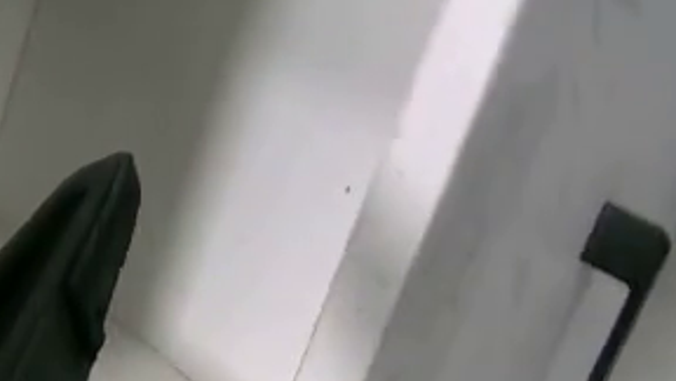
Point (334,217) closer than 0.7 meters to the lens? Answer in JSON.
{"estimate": true}
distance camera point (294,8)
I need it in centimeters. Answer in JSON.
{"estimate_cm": 41.0}
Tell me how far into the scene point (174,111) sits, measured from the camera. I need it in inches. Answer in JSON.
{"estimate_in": 17.7}
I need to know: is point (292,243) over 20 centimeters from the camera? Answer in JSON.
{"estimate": true}
